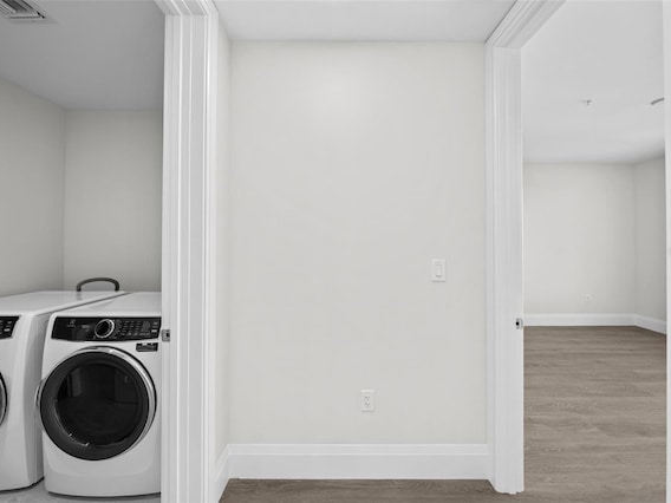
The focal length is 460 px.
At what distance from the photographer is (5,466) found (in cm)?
228

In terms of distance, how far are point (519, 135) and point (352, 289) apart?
1.18 metres

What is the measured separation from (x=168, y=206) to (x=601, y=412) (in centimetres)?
334

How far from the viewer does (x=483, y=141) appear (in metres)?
2.51

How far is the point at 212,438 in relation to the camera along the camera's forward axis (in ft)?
6.94

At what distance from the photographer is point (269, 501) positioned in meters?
2.24

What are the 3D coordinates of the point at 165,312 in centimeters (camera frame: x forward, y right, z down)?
(203, -75, 27)

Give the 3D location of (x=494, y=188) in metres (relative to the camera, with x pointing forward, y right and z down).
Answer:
(2.40, 0.82, -0.33)

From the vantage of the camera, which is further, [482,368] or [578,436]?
[578,436]

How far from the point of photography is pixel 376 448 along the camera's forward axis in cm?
249

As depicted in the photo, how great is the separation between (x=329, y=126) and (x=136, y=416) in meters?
1.76

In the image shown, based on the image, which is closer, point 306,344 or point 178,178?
point 178,178

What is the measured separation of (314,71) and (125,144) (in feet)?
6.06

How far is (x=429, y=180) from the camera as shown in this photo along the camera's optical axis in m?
2.52

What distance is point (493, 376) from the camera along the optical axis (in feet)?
7.88

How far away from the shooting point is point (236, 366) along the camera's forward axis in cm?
250

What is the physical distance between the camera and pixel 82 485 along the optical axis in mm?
2256

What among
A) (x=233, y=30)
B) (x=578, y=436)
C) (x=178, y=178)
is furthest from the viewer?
(x=578, y=436)

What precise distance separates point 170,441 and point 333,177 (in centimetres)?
151

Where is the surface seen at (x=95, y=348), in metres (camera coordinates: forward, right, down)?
(2.22, -1.16, 0.47)

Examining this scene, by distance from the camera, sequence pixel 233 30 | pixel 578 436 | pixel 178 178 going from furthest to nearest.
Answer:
pixel 578 436 > pixel 233 30 > pixel 178 178

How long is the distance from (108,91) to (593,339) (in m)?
6.29
